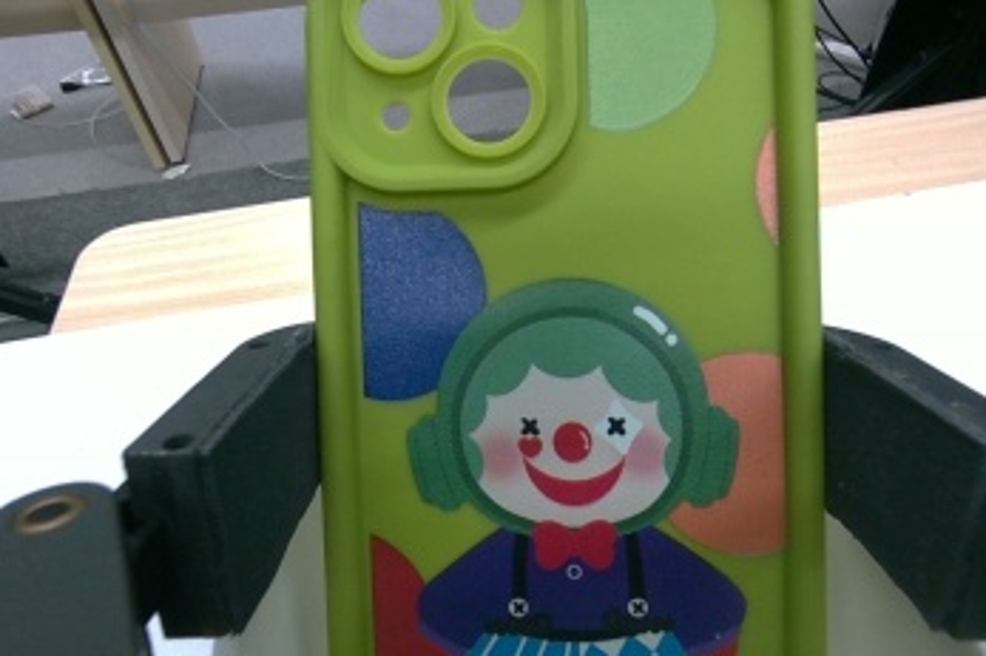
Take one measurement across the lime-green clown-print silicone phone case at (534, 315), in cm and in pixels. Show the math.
Actual span ≈ 7.1 cm
Edges: (321, 319), (818, 311)
Span in the image = √((818 − 321)² + (319 − 311)²) = 497 px
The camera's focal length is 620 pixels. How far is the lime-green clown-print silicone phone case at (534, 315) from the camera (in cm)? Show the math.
Depth = focal length × actual span / span in the image = 620 × 7.1 / 497 = 8.9 cm
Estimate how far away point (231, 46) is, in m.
1.90
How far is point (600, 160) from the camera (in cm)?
8.9
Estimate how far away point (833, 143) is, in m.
0.37
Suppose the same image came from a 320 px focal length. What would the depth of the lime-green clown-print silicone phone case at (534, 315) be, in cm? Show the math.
Depth = focal length × actual span / span in the image = 320 × 7.1 / 497 = 4.6 cm
